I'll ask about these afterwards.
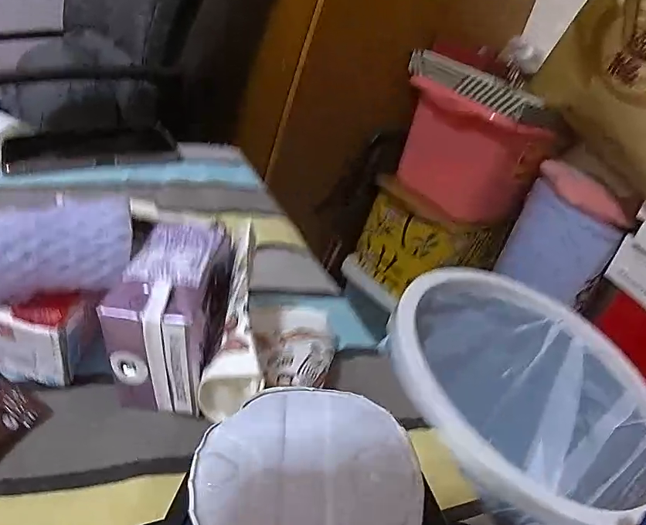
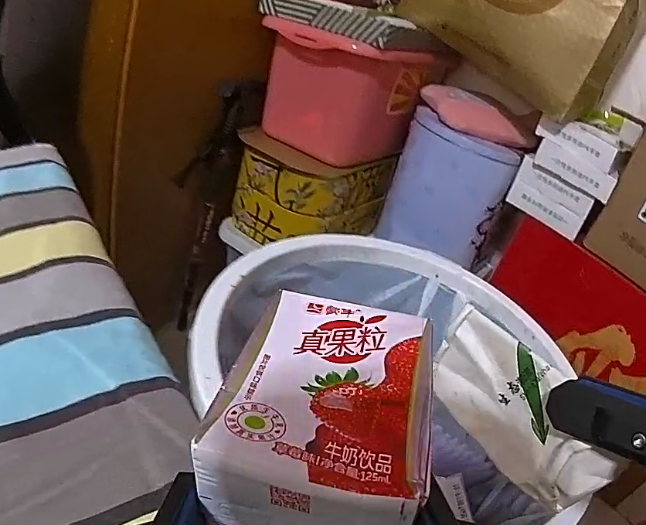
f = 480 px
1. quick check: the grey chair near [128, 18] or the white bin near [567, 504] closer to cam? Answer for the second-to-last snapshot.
Should be the white bin.
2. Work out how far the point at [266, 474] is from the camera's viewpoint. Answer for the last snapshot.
The depth is 9.0cm.
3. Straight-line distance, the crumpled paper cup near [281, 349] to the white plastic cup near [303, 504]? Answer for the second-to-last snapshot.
Best guess: 13.2cm.
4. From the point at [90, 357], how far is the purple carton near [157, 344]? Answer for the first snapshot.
I'd say 6.1cm.
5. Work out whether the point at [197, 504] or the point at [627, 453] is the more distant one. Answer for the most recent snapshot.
The point at [627, 453] is further.
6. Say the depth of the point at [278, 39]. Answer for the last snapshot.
Estimated at 68.0cm.
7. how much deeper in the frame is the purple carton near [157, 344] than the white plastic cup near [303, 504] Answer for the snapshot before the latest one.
The purple carton near [157, 344] sits 8.3cm further back.
